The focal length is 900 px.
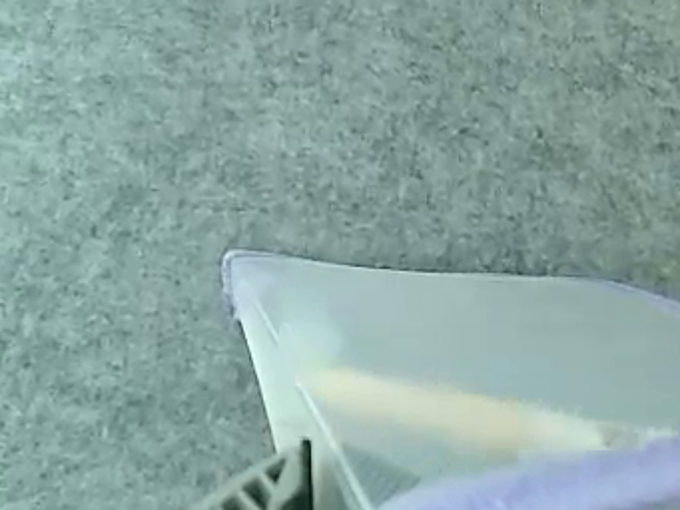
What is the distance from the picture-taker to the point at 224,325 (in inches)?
11.25

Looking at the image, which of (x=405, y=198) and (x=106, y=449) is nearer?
(x=106, y=449)

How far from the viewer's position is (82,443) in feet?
0.87

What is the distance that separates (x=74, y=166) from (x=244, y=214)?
55 mm

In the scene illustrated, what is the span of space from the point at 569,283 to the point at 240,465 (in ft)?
0.41

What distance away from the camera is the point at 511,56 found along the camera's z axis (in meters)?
0.34

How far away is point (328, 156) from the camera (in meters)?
0.31

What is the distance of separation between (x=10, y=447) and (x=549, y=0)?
0.25m

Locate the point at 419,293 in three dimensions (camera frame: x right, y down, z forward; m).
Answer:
(0.024, 0.012, 0.270)

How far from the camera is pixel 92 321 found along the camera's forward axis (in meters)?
0.28

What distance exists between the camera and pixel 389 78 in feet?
1.08

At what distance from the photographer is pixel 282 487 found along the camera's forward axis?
0.13 meters

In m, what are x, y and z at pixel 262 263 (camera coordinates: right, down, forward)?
(-0.025, 0.003, 0.292)

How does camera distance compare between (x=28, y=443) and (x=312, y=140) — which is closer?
(x=28, y=443)

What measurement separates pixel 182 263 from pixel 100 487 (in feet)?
0.24

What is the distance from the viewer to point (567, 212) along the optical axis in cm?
32.4

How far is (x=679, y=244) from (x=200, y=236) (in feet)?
0.57

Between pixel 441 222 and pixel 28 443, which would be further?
pixel 441 222

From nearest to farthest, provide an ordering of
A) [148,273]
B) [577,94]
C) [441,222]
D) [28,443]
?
1. [28,443]
2. [148,273]
3. [441,222]
4. [577,94]

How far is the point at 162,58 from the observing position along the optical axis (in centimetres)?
31.4

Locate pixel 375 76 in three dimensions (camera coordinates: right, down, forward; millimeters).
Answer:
(13, -64, 328)

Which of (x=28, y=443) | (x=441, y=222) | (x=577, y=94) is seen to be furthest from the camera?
(x=577, y=94)

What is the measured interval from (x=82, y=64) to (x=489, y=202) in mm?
144
